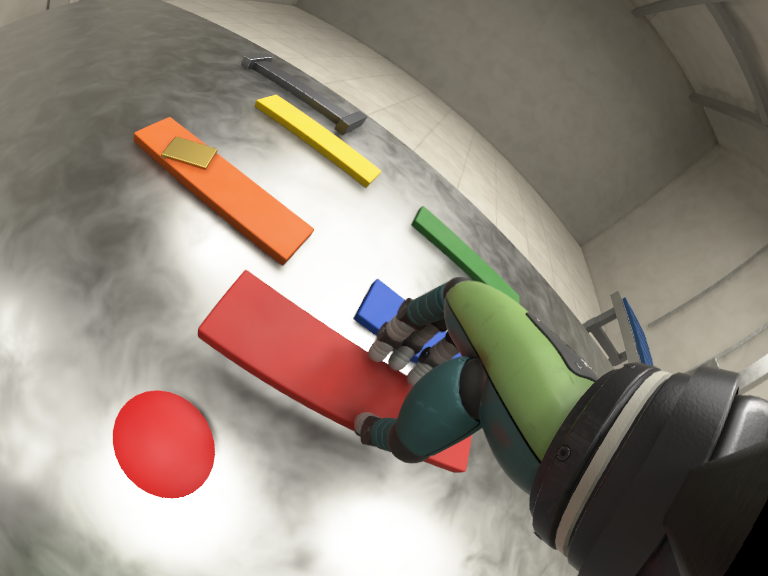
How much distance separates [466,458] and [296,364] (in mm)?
155

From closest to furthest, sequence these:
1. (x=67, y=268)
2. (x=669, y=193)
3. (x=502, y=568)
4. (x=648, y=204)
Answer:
1. (x=67, y=268)
2. (x=502, y=568)
3. (x=669, y=193)
4. (x=648, y=204)

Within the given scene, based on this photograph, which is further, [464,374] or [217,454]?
[217,454]

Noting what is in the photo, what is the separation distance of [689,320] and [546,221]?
3.132 meters

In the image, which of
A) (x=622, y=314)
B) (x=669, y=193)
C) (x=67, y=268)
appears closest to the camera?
(x=67, y=268)

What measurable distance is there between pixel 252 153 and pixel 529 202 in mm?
5322

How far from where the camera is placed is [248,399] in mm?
210

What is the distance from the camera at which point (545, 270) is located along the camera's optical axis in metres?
3.378

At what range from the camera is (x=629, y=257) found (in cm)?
450.8

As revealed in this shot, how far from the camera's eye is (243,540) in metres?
0.147

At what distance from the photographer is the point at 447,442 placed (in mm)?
98

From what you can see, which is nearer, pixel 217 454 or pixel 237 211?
pixel 217 454

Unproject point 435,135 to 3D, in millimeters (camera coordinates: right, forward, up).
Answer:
(671, 3476, 1987)

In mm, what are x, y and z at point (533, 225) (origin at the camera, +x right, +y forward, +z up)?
(2275, 4053, 951)

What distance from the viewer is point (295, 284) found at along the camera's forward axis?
0.290 m

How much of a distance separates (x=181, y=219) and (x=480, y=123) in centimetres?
631.2

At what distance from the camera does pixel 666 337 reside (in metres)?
2.996

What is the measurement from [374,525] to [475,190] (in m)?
3.461

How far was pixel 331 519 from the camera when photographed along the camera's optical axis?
0.192 meters

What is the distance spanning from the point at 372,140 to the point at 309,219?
29.6 centimetres

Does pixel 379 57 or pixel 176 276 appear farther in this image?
pixel 379 57

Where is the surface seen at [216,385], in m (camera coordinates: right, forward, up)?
(-0.133, 0.200, -0.077)

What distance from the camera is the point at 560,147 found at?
4861mm
